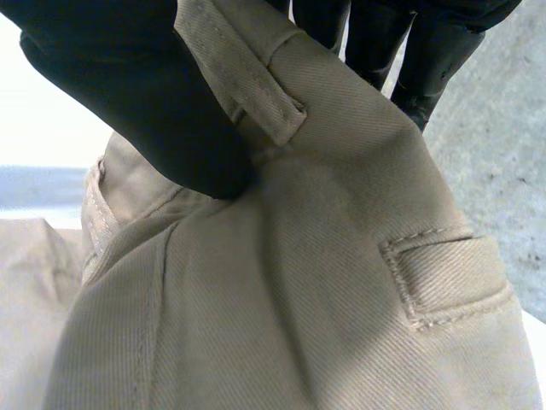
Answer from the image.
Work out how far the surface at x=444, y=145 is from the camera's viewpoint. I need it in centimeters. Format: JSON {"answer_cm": 56.0}
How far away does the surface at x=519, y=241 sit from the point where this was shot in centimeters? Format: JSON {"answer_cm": 50.6}
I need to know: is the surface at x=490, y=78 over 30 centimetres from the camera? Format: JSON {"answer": true}
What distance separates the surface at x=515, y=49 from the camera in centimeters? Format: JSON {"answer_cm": 49.2}
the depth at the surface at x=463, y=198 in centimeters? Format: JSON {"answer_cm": 54.8}
